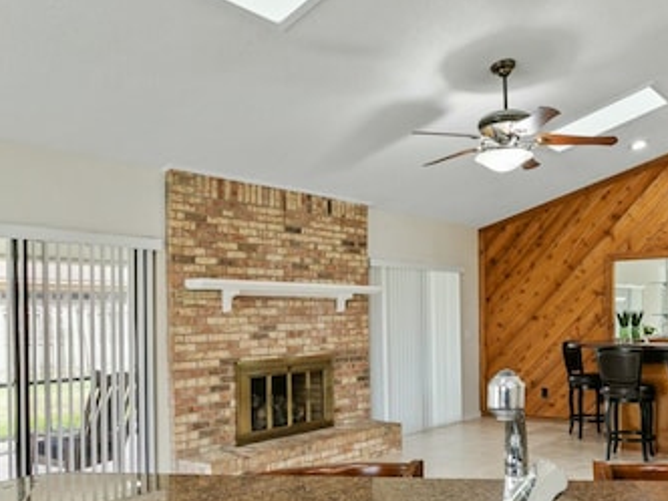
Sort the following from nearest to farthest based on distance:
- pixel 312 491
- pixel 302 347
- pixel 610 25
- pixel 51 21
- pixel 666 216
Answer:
pixel 312 491 < pixel 51 21 < pixel 610 25 < pixel 302 347 < pixel 666 216

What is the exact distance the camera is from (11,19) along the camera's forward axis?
3398 mm

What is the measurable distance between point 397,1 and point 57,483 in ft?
9.54

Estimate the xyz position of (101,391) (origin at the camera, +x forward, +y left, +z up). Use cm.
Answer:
(471, 159, -99)

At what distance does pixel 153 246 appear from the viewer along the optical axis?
5.11 m

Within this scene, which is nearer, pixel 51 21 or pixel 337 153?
pixel 51 21

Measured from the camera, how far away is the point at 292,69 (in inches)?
166

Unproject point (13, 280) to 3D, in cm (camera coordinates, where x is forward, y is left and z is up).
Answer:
(437, 197, -21)

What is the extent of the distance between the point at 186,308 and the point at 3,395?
1.40 meters

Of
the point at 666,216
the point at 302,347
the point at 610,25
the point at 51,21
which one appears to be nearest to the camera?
the point at 51,21

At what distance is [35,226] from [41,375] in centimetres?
95

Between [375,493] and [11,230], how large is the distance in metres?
3.64

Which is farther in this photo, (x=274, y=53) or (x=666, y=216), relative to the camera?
(x=666, y=216)

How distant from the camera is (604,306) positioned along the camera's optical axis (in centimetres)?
754

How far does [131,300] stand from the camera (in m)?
5.00

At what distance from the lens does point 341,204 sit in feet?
21.6

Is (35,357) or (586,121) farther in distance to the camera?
(586,121)

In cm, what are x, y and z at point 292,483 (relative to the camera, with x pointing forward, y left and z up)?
(157, 10, -57)

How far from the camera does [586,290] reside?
303 inches

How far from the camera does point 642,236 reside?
741 cm

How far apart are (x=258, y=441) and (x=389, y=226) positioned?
109 inches

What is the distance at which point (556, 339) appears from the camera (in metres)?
7.87

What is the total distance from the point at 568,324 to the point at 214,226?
4623 mm
